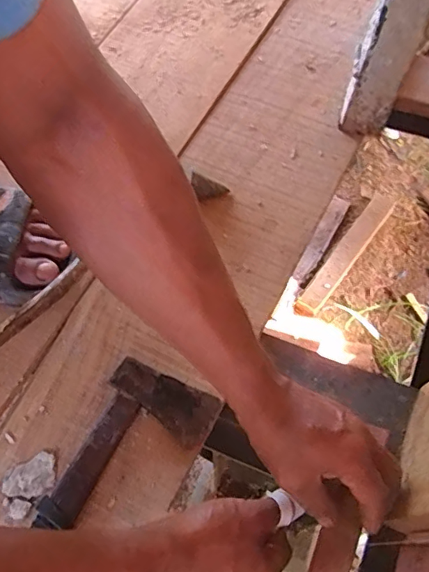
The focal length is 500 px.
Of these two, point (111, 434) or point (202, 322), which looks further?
point (111, 434)

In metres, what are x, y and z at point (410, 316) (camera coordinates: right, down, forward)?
(0.576, 0.094, 1.500)

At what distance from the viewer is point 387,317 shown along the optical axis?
153.9cm

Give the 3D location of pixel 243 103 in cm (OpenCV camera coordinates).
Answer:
(3.6, -23.0, 66.4)

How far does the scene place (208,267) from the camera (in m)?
0.334

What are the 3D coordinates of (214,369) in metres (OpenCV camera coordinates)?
(0.000, 0.062, 0.365)

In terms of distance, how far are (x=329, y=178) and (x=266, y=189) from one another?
0.075 meters

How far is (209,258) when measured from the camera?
0.337m

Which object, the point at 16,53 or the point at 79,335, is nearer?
the point at 16,53

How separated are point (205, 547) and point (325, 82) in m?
0.578

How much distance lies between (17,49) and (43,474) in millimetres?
353

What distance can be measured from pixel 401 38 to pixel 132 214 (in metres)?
0.393

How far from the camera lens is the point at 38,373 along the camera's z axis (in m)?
0.487

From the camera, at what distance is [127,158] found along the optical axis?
0.291 meters

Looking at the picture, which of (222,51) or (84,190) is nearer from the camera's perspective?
(84,190)

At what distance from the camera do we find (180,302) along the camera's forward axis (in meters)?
0.334

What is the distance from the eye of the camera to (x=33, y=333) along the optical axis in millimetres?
505

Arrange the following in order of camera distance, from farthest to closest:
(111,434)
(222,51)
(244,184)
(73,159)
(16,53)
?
(222,51)
(244,184)
(111,434)
(73,159)
(16,53)

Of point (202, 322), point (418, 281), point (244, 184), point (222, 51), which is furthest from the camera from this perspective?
point (418, 281)

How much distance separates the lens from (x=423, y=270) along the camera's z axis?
63.67 inches

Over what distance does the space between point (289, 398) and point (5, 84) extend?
0.276m

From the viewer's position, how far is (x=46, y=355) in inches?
19.59

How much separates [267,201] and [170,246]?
0.979ft
